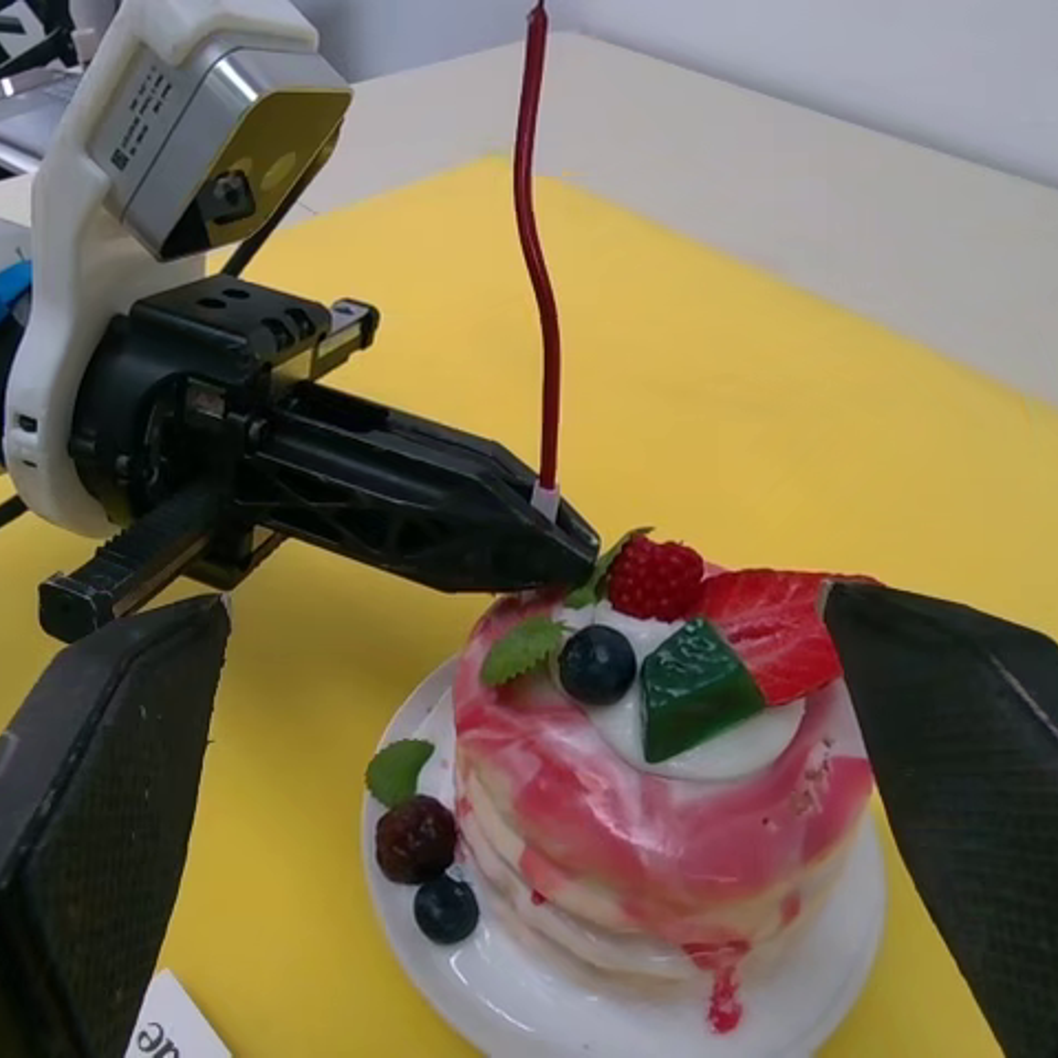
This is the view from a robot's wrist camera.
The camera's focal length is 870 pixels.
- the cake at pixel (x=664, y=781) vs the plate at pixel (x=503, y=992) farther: plate
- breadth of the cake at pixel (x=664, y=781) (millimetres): 80
